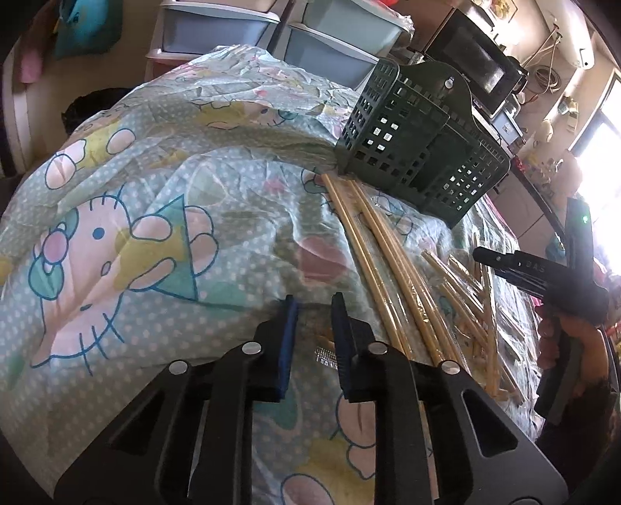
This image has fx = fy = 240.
[request] Point (420,193) and the patterned cloth located at (155,216): distance?
[A] 24.3 centimeters
[B] 14.3 centimeters
[C] 41.3 centimeters
[reply] A
[request] Along the viewing direction, how far away is the patterned cloth located at (155,216)?
[A] 11.2 centimeters
[B] 5.2 centimeters
[C] 24.1 centimeters
[reply] A
[request] how far away is point (377,228) from point (118,236)
[A] 8.2 centimeters
[B] 17.5 centimeters
[reply] B
[request] Point (420,193) closer than point (174,175)?
[A] No
[B] Yes
[reply] A
[request] Distance of point (211,358) from the lens?
[A] 8.8 centimeters
[B] 4.0 centimeters
[C] 1.8 centimeters
[reply] A
[request] Is point (340,302) nearer the camera than point (377,228), or is it the reverse?
[A] point (377,228)
[B] point (340,302)
[reply] B
